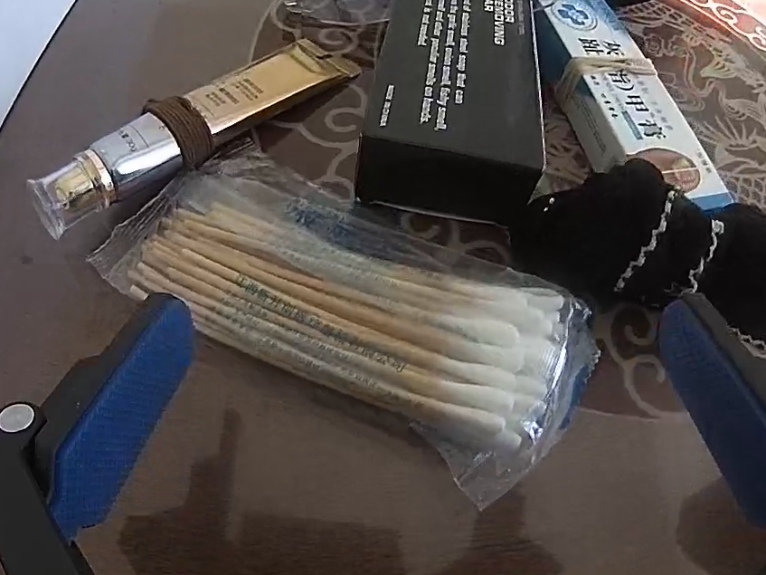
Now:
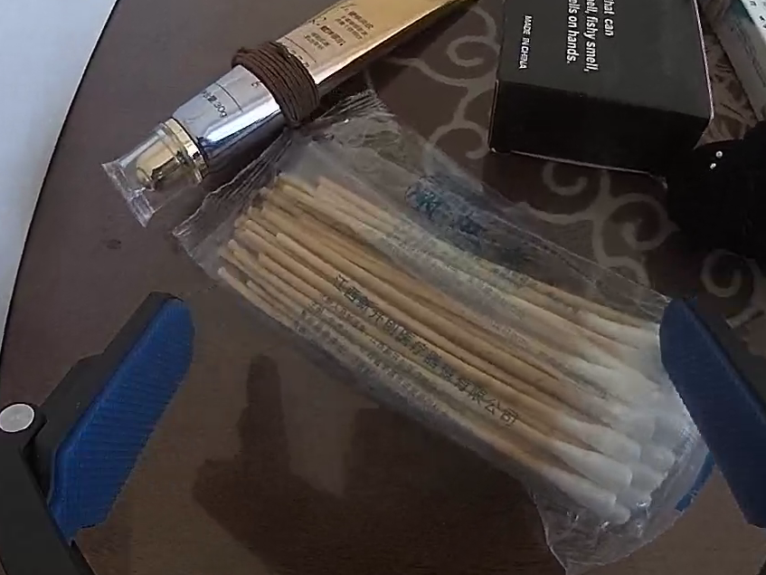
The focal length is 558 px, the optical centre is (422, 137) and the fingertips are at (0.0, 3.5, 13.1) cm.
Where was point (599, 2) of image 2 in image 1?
[453, 77]
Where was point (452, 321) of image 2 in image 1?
[338, 301]
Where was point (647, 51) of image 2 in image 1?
[492, 115]
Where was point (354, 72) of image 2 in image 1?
[244, 129]
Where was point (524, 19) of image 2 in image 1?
[388, 88]
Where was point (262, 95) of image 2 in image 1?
[166, 138]
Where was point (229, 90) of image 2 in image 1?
[139, 130]
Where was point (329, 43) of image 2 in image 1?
[225, 101]
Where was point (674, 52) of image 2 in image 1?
[515, 117]
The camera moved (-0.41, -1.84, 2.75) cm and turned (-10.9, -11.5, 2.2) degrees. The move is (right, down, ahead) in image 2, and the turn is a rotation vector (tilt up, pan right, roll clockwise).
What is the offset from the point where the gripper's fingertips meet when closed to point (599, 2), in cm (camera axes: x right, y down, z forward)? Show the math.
In image 1: (453, 77)
Lens distortion: too large to triangulate
Depth: about 15.1 cm
Right of the camera: about 5.1 cm
Down from the camera: about -3.9 cm
From the fingertips = (right, down, depth) - fingertips = (5.1, -3.9, 15.1) - (0.0, 3.5, 13.1) = (5.1, -7.4, 2.0) cm
Would closing now pinch that exact spot? no
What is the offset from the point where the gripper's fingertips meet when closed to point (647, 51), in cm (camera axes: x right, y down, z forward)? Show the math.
In image 1: (492, 115)
Lens distortion: too large to triangulate
Depth: about 14.1 cm
Right of the camera: about 6.1 cm
Down from the camera: about -2.3 cm
From the fingertips = (right, down, depth) - fingertips = (6.1, -2.3, 14.1) - (0.0, 3.5, 13.1) = (6.1, -5.8, 1.0) cm
Would closing now pinch that exact spot? no
